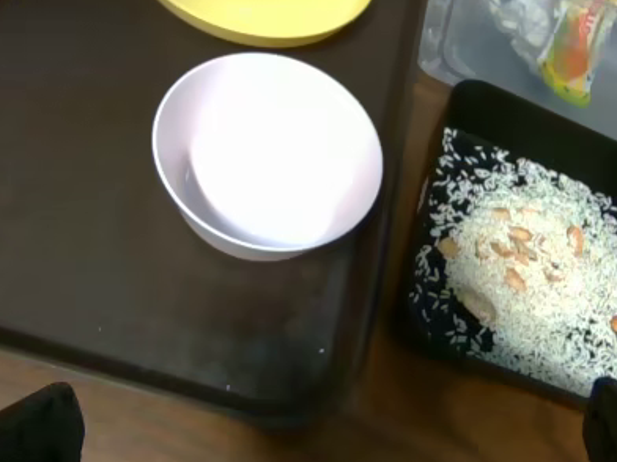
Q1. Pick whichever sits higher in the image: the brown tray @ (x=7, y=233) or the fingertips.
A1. the brown tray @ (x=7, y=233)

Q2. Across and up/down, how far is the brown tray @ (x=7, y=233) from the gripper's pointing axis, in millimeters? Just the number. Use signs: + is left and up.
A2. [+162, -34]

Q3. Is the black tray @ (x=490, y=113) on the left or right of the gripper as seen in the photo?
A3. right

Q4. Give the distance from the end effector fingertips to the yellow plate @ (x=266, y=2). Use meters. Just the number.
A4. 0.341

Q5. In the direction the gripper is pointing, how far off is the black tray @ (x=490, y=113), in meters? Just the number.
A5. 0.290

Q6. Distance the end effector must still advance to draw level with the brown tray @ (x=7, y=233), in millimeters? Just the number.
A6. 162

